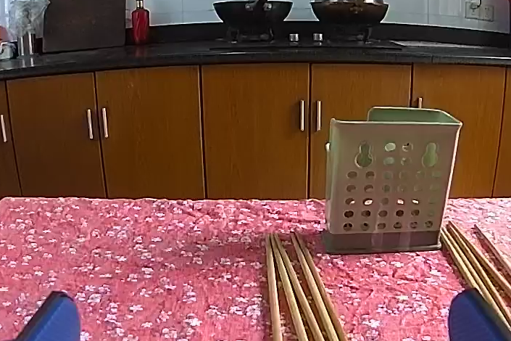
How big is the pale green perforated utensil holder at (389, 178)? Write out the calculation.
Real size ≈ 15.7 cm
Edges: (387, 252), (396, 107)
Apparent size = √((396 − 387)² + (252 − 107)²) = 145 px
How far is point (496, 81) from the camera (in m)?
1.562
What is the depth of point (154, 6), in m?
1.946
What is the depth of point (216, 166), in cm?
161.4
